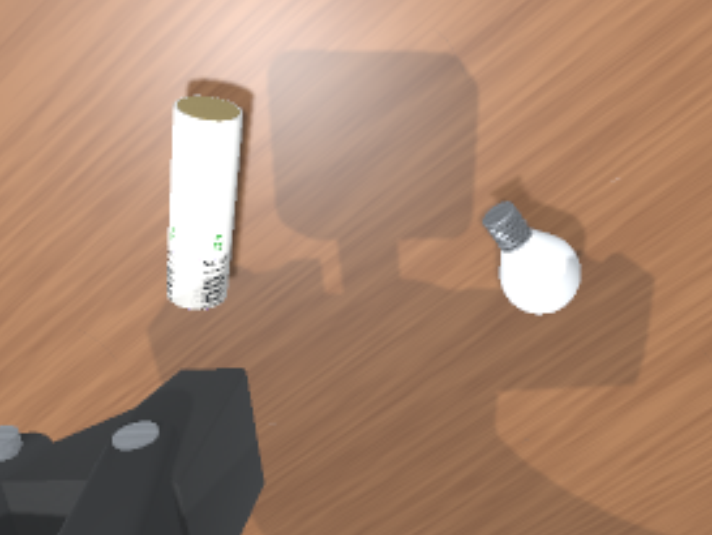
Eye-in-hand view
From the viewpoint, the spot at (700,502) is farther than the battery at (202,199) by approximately 8.8 centimetres.
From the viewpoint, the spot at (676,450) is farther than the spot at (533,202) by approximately 5.9 centimetres.
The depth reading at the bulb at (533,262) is 22.2 centimetres.
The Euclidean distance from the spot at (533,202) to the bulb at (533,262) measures 2.5 centimetres.
